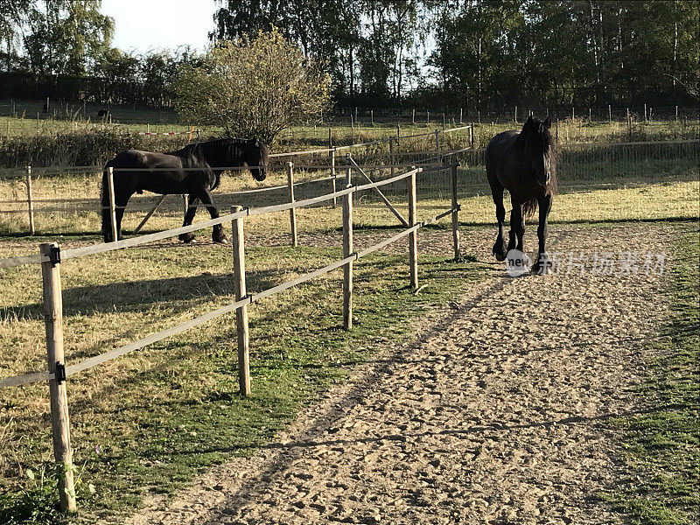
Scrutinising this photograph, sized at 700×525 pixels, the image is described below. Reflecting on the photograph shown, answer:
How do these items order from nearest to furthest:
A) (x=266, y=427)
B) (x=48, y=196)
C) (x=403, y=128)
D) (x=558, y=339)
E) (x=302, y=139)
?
(x=266, y=427) < (x=558, y=339) < (x=48, y=196) < (x=302, y=139) < (x=403, y=128)

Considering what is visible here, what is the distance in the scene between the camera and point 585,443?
187 inches

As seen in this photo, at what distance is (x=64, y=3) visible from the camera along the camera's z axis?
52.4m

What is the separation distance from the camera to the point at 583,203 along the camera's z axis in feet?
56.6

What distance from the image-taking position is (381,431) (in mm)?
4957

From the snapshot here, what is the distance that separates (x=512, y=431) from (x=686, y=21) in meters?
41.5

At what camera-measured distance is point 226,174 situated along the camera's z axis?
22688mm

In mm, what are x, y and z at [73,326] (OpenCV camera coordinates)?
(-2575, 598, 7430)

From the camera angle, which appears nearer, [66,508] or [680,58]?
[66,508]

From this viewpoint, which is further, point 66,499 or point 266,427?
point 266,427

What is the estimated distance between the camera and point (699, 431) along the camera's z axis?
4.86 meters

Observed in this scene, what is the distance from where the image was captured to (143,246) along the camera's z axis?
1275cm

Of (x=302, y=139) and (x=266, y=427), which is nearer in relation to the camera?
(x=266, y=427)

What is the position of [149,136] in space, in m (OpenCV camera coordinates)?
(-6.60, -4.16, 26.27)

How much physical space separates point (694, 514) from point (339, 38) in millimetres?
50614

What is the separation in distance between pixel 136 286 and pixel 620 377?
571 centimetres

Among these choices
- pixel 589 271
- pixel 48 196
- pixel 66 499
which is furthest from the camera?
pixel 48 196

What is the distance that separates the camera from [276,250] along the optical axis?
39.4 feet

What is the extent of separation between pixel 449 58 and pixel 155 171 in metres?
37.3

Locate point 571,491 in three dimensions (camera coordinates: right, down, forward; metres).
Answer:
(1.14, 1.18, 4.11)

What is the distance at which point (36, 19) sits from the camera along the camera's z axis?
52.8 metres

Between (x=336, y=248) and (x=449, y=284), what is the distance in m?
3.06

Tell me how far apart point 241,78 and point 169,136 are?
11.6 ft
